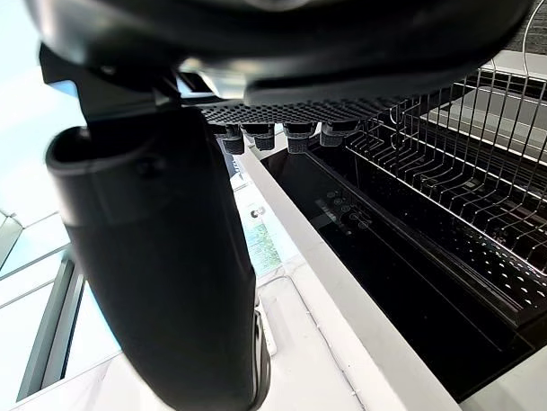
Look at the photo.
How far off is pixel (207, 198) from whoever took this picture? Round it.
Approx. 6 cm.
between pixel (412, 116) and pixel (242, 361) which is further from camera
Pixel (412, 116).
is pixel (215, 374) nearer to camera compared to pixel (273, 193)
Yes.
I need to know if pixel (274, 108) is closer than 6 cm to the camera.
No.
